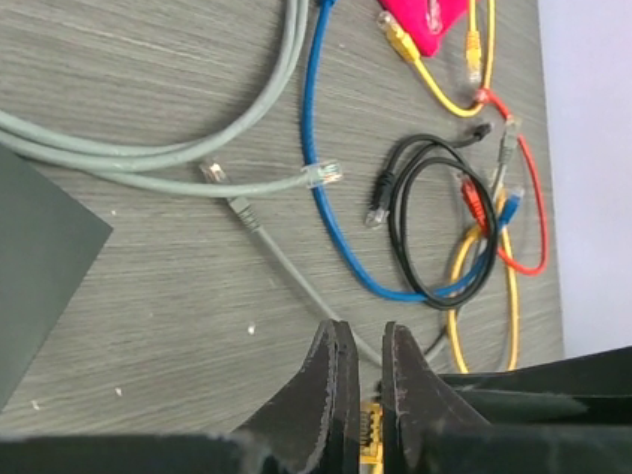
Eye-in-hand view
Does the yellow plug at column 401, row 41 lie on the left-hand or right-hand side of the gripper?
Pretty sure it's right.
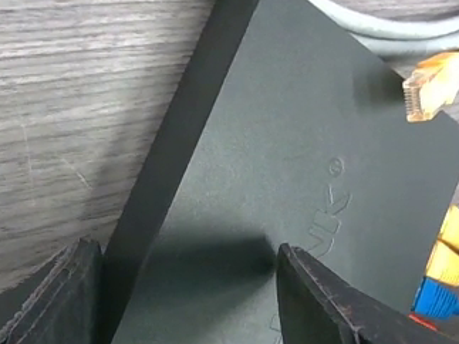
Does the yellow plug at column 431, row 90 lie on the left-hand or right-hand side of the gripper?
Pretty sure it's right.
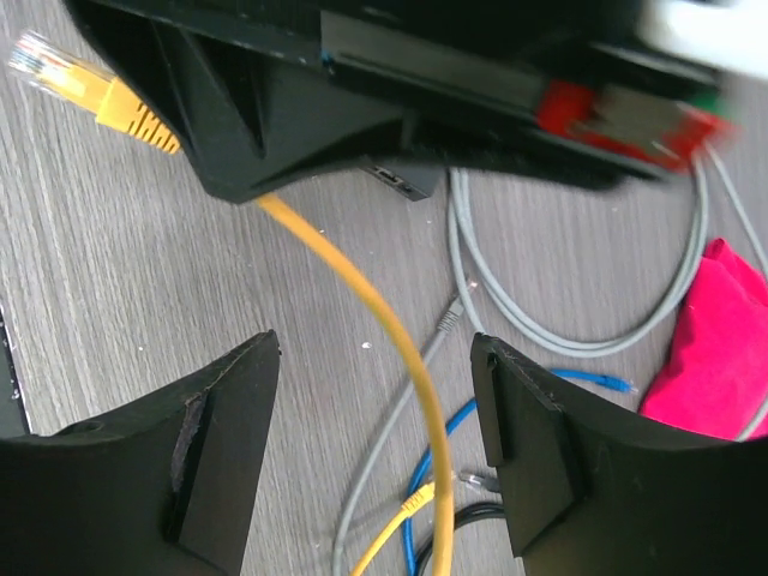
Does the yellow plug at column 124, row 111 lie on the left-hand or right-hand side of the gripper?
Pretty sure it's left.
